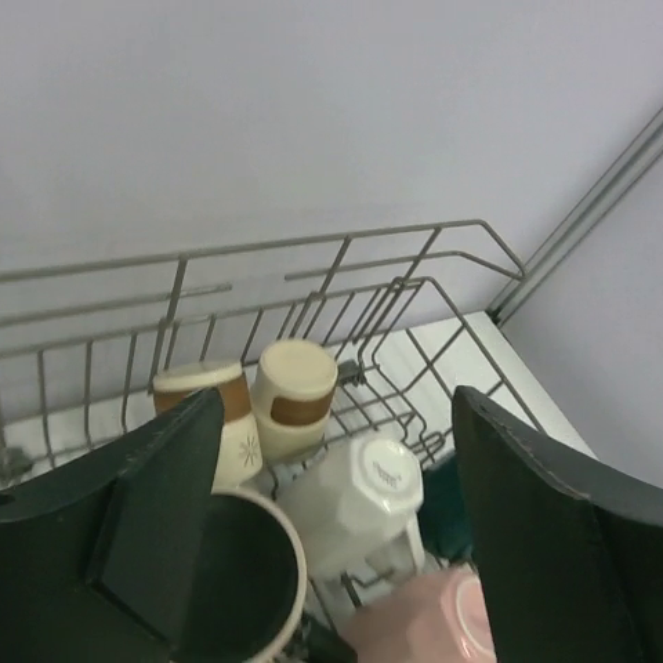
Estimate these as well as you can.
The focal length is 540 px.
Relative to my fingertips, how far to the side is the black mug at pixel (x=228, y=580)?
It comes to 5.8 centimeters left.
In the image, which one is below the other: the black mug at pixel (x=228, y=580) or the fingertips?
The black mug at pixel (x=228, y=580) appears below the fingertips in the image.
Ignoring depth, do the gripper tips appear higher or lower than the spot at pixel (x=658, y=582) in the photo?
In the photo, the gripper tips appear higher than the spot at pixel (x=658, y=582).
